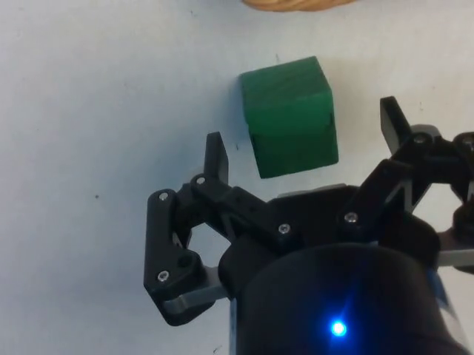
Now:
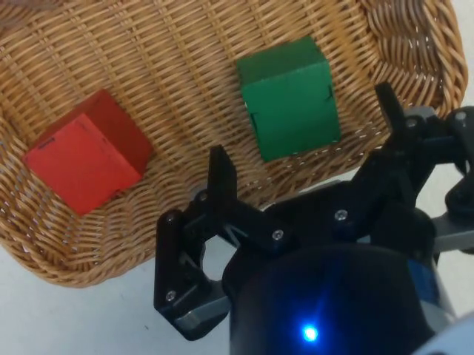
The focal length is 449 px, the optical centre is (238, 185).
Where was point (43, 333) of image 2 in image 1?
[101, 112]
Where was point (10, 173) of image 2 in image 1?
out of view
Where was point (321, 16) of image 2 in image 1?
out of view
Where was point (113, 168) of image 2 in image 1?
out of view
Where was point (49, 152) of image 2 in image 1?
out of view
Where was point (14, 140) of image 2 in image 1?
out of view
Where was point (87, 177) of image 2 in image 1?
out of view
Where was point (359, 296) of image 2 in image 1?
on the gripper
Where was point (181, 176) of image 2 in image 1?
out of view
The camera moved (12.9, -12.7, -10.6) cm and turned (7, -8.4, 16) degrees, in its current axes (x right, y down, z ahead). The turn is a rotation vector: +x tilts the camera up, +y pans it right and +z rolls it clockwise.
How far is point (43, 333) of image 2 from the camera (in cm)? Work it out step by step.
In image 1: (101, 112)
Lens distortion: small
With the camera's turn undone = (101, 112) rotated by (-7, 8.4, -16) degrees = (164, 198)
Disparity in y = 198 - 333 = -135 px
Pixels from centre = 198 - 185 = 13 px
Depth = (focal length * move down - pixels from centre * move ahead) / disparity = (449 * (-12.7) - 13 * (-10.6)) / (-135) = (-5702.3 - (-137.8)) / (-135) = -5564.5 / (-135) = 41.2 cm
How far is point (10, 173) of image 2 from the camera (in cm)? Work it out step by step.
In image 1: out of view, so can't triangulate
Estimated depth ~ 29.5 cm
